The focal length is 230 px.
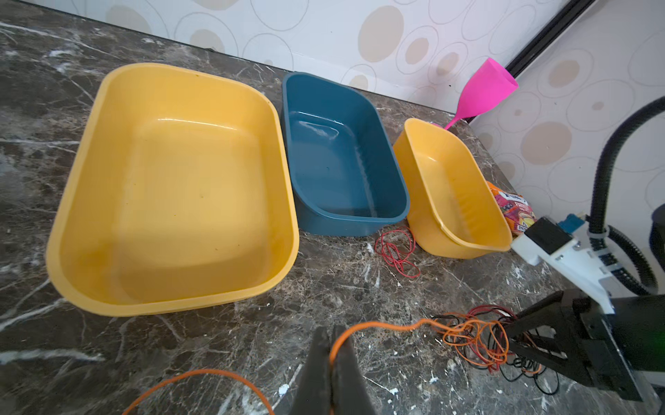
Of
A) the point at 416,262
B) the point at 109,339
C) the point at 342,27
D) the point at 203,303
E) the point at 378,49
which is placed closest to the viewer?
the point at 203,303

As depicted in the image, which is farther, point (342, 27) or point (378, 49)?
point (378, 49)

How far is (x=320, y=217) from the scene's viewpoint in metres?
0.25

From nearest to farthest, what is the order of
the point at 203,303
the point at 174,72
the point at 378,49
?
the point at 203,303, the point at 174,72, the point at 378,49

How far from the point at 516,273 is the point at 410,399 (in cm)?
33.1

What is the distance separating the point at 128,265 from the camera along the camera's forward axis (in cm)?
20.5

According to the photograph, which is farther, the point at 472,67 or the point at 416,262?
the point at 472,67

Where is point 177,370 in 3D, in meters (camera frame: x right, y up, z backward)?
(-0.122, -0.123, -0.188)

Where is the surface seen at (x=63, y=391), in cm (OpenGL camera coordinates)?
(-18.3, -11.9, -16.0)

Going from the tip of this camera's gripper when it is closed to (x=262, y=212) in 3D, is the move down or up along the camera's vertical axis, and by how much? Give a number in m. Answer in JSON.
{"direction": "up", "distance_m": 0.045}

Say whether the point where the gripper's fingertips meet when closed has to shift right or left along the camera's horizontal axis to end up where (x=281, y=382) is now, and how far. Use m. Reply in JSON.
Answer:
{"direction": "left", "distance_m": 0.042}

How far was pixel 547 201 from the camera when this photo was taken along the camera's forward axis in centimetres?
61.2

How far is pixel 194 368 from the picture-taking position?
0.19 metres

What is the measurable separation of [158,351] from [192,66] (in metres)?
0.37

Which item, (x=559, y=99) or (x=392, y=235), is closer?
(x=392, y=235)

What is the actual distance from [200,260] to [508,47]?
84.5 cm

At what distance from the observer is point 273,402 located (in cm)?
20.2

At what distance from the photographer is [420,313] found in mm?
307

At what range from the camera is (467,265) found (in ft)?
1.28

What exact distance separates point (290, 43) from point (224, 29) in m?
0.12

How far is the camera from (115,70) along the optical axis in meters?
0.23

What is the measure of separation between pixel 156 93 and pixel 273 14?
0.28 m

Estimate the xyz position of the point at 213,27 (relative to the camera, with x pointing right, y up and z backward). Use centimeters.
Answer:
(-20.5, 29.8, -41.2)

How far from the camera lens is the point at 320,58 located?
509 millimetres

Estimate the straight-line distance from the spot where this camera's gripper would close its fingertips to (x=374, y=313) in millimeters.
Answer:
208

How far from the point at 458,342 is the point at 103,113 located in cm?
45.5

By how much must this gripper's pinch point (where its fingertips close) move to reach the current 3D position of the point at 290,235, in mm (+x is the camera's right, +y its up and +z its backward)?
(-35, 26, -123)
